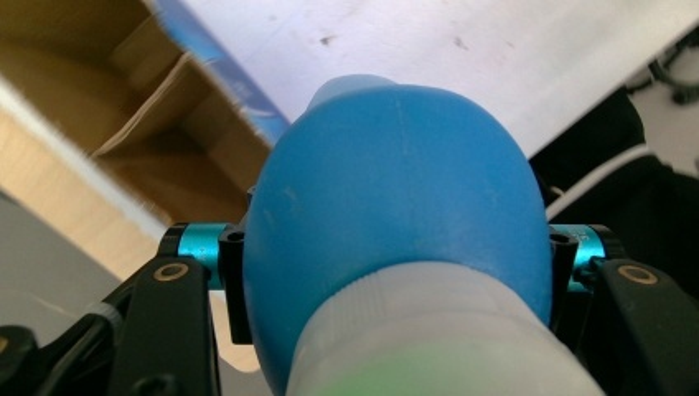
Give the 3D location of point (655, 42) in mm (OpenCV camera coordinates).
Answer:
(346, -177, 402)

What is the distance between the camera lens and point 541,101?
413 millimetres

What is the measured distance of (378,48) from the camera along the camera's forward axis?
1.260 ft

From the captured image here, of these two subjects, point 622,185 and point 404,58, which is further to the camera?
point 622,185

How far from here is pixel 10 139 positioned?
0.391 m

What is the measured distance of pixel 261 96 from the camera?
1.177 feet

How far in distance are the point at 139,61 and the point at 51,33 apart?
0.314ft

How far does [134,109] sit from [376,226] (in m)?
0.347

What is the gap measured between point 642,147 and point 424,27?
40.7 cm

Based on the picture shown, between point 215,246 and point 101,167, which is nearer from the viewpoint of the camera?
point 215,246

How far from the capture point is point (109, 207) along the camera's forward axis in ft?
1.384

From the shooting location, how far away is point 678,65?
1.030 meters

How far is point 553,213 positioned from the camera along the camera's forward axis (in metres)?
0.520

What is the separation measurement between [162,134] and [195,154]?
43 mm

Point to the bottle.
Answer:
[396, 188]

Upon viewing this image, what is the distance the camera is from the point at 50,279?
113.3 cm

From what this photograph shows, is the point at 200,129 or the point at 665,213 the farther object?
the point at 665,213

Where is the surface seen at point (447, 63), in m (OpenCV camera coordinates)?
(0.108, -0.149, 0.394)
